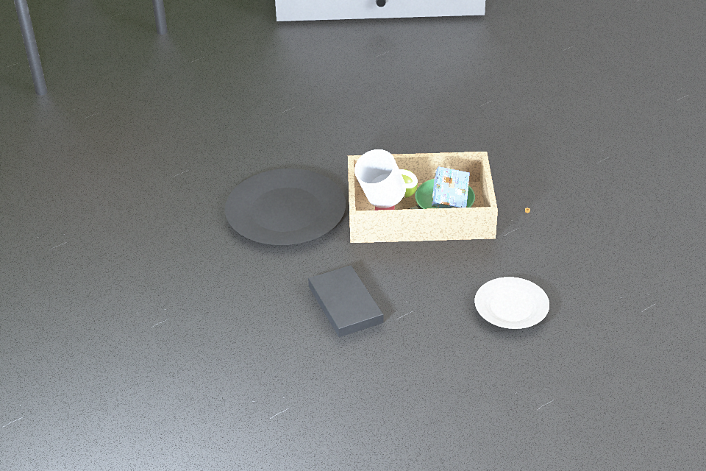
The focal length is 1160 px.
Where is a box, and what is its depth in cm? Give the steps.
Pixel: (450, 188)
Edge pixels: (448, 208), (452, 169)
Apparent size = √((452 - 448)² + (208 - 169)²) = 39 px
Physical size ≈ 8.5 cm
Depth = focal length × physical size / apparent size = 1160 × 8.5 / 39 = 252.8 cm
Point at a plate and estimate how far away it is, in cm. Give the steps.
Pixel: (512, 302)
Edge pixels: (475, 302), (548, 302)
Apparent size = 548 - 475 = 73 px
Physical size ≈ 14.1 cm
Depth = focal length × physical size / apparent size = 1160 × 14.1 / 73 = 224.1 cm
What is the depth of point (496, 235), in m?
2.397
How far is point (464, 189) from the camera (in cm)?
241.3
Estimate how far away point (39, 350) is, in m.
2.175
